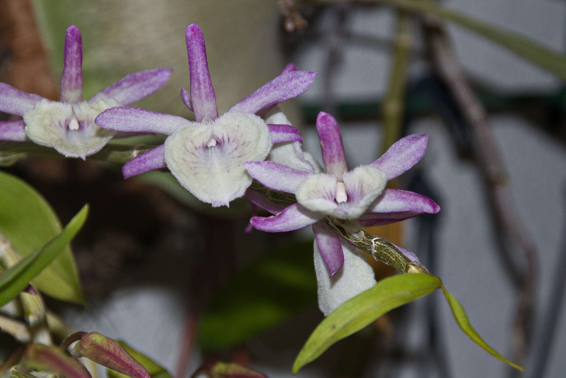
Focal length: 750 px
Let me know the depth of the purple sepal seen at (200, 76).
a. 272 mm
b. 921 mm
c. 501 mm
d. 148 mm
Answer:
d
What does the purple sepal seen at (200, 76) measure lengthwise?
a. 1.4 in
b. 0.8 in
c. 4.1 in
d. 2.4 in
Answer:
b
